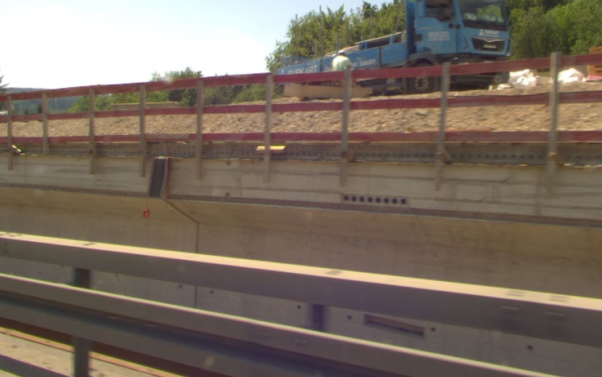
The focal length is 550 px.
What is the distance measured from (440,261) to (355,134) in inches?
111

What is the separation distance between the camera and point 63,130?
54.1 feet

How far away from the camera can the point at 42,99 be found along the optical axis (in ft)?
45.1

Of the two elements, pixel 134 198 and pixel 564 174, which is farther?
pixel 134 198

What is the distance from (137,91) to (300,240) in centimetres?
474

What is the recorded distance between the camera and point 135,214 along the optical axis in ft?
45.0

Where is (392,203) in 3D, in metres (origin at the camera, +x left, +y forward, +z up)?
(-1.54, 9.34, -0.24)

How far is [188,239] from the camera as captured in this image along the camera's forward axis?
13103 mm

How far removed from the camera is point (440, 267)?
33.2 ft

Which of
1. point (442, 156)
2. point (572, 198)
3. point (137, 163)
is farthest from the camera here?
point (137, 163)

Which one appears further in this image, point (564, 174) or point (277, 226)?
point (277, 226)

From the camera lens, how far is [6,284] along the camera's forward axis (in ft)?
55.9

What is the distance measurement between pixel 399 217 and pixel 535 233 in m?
2.09

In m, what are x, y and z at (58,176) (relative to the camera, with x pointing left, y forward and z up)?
(6.07, 13.72, 0.28)

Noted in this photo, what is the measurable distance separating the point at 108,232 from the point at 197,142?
4.95 meters

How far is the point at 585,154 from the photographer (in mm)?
7870

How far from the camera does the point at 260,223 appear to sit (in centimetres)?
1157

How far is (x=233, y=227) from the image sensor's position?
40.8ft

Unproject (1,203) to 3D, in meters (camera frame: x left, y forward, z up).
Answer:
(9.28, 16.98, -0.45)

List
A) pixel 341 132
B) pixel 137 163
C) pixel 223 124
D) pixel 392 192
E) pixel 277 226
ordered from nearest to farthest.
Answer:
pixel 392 192 < pixel 341 132 < pixel 277 226 < pixel 137 163 < pixel 223 124

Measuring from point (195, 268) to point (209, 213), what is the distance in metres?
1.79

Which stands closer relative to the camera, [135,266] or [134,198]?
[134,198]

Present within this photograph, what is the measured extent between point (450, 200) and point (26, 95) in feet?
36.5
